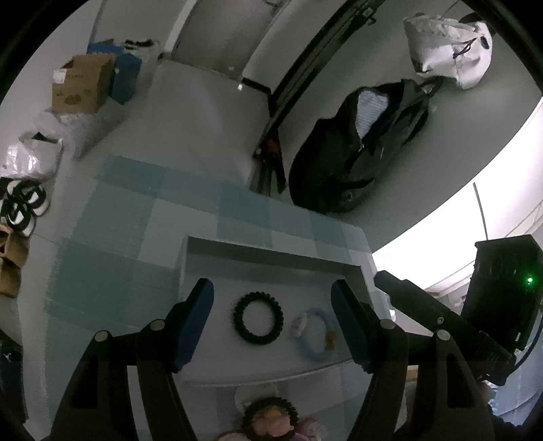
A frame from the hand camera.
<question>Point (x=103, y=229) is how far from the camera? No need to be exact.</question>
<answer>Close to 15 cm.</answer>
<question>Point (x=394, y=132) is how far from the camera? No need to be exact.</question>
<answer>Close to 37 cm.</answer>
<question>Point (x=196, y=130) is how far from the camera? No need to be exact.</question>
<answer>Close to 99 cm.</answer>
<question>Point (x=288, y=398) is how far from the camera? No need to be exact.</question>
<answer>Close to 15 cm.</answer>
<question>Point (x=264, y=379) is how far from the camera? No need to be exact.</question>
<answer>Close to 15 cm.</answer>
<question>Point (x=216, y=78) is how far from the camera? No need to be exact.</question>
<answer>Close to 161 cm.</answer>
